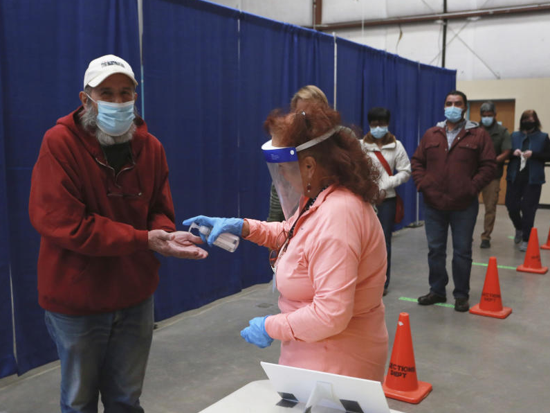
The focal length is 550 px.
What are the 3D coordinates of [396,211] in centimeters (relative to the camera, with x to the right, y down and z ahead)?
(107, 5, 479)

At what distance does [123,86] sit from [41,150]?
379mm

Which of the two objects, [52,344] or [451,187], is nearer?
[52,344]

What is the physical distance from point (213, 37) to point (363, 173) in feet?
11.2

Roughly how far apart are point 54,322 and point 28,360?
1.73 meters

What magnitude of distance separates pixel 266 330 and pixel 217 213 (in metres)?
3.32

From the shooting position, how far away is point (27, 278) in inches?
132

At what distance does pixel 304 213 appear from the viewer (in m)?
1.58

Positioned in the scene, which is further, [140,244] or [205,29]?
[205,29]

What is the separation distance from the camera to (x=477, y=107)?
38.8 feet

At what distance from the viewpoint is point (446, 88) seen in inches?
404

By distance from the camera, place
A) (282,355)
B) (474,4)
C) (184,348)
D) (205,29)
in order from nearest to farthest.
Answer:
(282,355), (184,348), (205,29), (474,4)

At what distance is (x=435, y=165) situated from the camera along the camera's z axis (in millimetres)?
4513

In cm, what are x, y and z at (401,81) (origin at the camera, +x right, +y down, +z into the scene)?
(196, -193, 841)

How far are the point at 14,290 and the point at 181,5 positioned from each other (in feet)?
8.03

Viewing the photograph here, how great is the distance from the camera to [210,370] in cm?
346

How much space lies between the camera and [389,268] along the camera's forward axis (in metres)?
5.49

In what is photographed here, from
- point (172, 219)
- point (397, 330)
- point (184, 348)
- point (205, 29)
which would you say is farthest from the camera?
point (205, 29)

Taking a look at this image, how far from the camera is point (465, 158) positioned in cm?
437

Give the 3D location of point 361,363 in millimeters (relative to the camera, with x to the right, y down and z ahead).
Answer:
(259, 469, 1623)

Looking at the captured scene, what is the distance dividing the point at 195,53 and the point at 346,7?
30.3 ft

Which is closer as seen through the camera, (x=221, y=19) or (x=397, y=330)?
(x=397, y=330)

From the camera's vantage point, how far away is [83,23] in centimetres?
356
